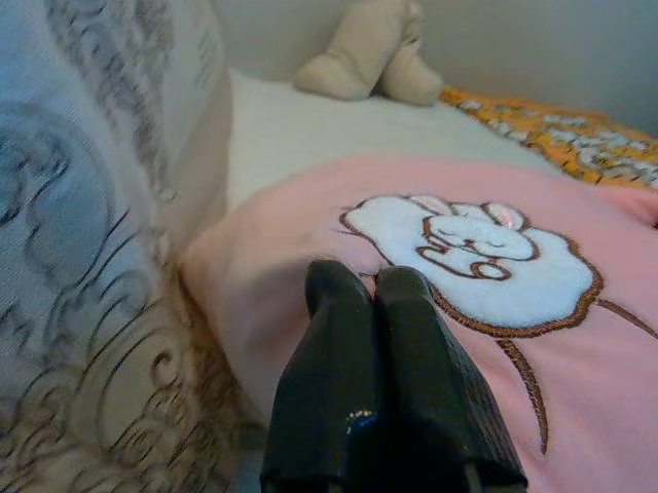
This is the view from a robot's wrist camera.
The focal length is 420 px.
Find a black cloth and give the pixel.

I can't tell, because I don't see any black cloth.

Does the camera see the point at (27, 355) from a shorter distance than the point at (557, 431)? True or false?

False.

